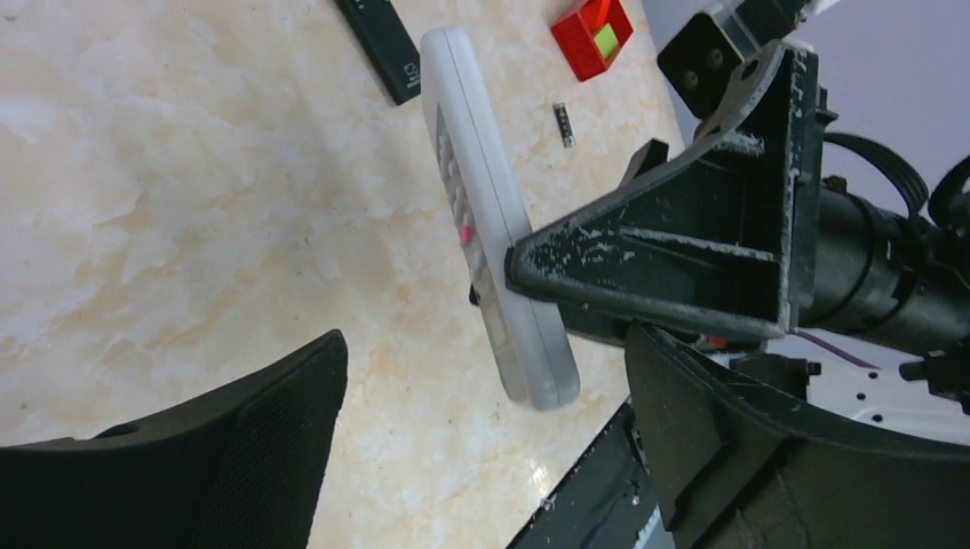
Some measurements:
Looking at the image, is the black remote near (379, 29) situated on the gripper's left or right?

Left.

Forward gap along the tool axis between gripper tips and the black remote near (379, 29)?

10.1in.

